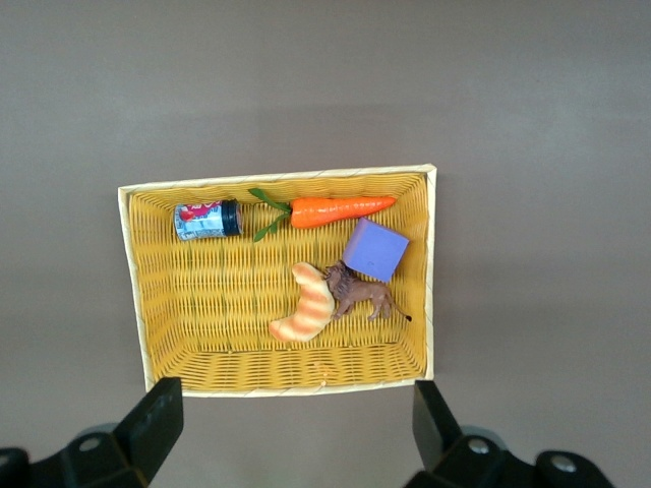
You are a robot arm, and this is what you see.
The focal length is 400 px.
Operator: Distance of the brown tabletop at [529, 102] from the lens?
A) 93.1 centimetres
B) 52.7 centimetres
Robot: B)
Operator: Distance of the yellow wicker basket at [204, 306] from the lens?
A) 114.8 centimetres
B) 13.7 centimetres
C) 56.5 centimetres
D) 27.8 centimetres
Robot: C)
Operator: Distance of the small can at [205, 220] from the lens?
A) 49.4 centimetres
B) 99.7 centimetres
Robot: A)
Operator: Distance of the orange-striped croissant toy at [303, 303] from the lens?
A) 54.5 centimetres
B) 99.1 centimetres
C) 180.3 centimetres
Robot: A)
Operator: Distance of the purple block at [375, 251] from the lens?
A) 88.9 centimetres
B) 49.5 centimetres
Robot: B)
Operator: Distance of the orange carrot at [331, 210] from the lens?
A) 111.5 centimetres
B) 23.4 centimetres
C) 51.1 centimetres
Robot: C)
